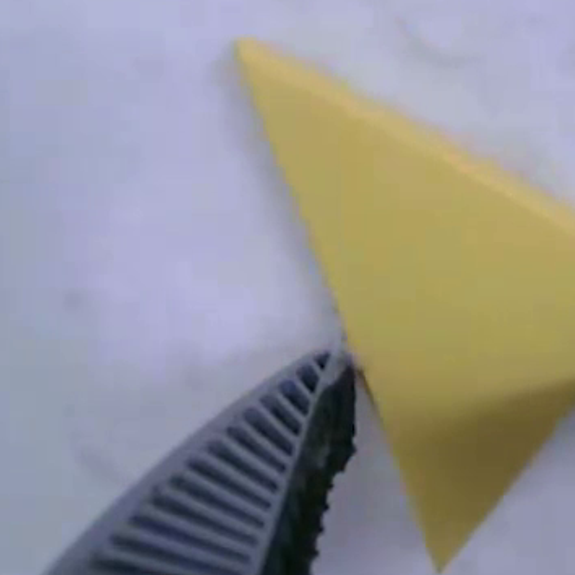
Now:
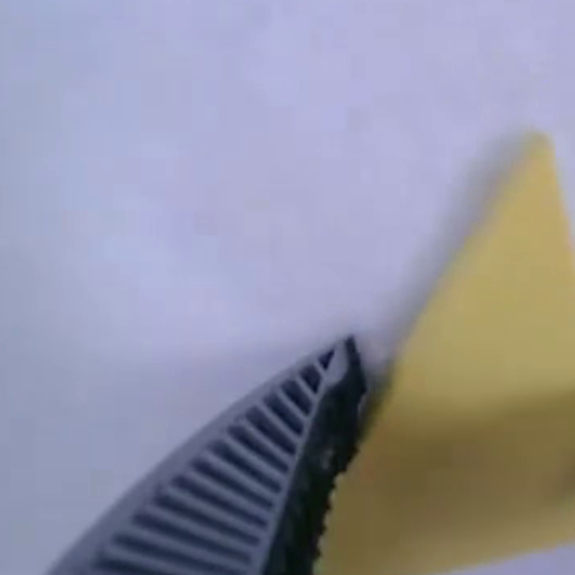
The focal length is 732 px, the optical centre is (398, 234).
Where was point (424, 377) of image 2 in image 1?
hidden
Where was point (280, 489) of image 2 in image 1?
on the gripper
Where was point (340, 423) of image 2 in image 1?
on the gripper
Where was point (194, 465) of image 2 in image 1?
on the gripper
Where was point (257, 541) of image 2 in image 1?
on the gripper
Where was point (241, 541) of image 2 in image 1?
on the gripper
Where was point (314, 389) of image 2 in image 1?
on the gripper
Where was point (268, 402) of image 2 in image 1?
on the gripper
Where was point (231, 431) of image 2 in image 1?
on the gripper
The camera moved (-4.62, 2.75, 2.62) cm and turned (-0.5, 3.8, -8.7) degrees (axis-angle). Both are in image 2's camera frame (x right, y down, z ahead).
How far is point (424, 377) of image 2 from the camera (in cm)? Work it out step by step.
Match in image 1: hidden, so can't triangulate
Estimated depth ~ 11.9 cm
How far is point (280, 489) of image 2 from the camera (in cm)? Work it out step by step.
Match in image 1: it moves with the camera, so can't triangulate
Estimated depth ~ 9.2 cm
